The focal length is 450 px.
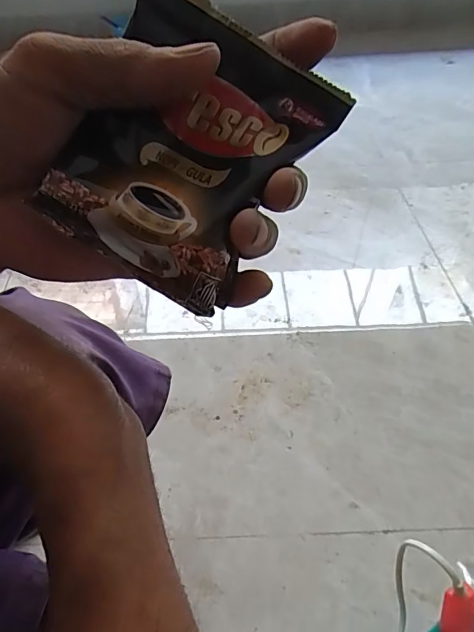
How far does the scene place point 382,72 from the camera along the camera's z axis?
55.18 inches

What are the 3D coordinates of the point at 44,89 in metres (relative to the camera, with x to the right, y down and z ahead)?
(-0.068, -0.079, 0.153)

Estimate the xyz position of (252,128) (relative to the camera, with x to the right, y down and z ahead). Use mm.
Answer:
(5, -68, 166)

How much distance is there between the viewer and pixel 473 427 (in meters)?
0.633

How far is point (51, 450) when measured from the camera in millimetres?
140

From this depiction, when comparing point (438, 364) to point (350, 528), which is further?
point (438, 364)

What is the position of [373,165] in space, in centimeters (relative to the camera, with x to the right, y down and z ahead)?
(31.0, -34.4, 106.4)

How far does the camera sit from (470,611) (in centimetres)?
36.5

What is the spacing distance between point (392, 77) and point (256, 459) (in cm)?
126.5

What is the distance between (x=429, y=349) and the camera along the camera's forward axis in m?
0.712

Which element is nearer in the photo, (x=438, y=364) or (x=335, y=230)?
(x=438, y=364)

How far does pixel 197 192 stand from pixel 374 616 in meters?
0.508

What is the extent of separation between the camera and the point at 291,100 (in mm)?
166

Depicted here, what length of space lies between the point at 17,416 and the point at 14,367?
1.8 centimetres

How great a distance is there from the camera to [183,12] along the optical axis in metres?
0.161

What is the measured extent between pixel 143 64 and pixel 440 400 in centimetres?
63.6

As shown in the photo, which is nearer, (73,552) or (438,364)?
(73,552)

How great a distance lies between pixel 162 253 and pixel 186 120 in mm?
51

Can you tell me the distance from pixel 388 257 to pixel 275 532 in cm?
54.4

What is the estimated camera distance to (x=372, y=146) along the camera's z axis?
111.9 cm

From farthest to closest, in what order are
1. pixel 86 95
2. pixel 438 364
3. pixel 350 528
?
1. pixel 438 364
2. pixel 350 528
3. pixel 86 95

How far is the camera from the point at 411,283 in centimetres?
80.2

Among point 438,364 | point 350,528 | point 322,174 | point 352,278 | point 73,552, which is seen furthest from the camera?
point 322,174
